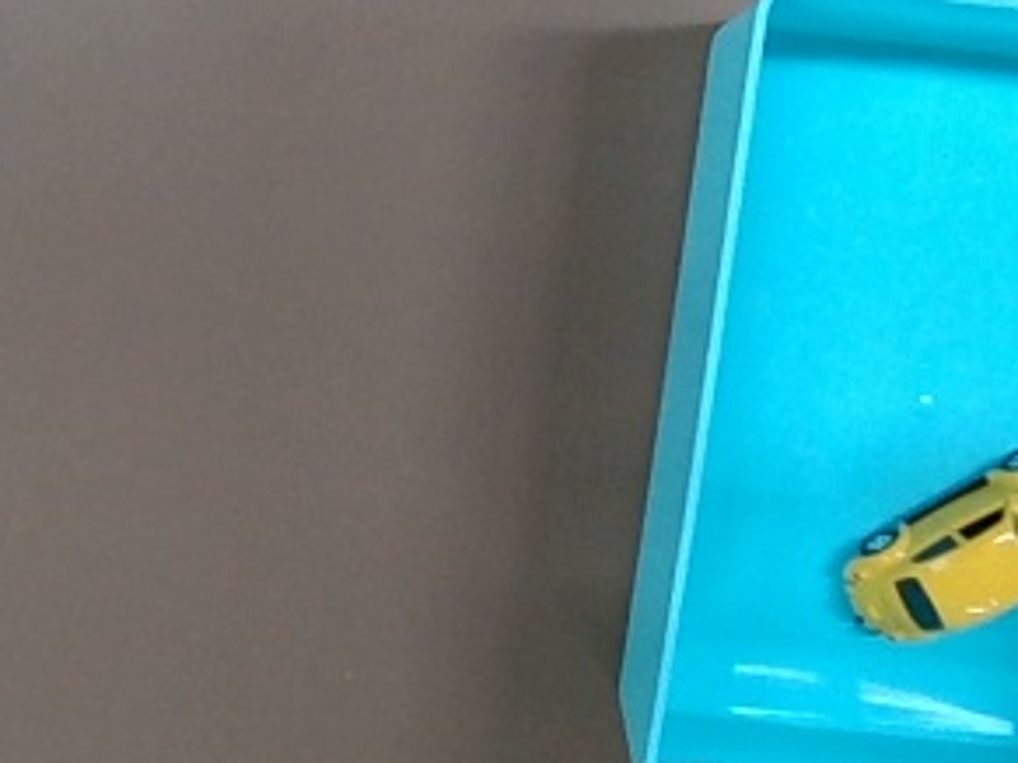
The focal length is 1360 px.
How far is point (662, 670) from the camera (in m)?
0.456
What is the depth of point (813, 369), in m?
0.571
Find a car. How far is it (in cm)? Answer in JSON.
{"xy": [967, 558], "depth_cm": 54.5}
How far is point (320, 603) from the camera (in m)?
0.590
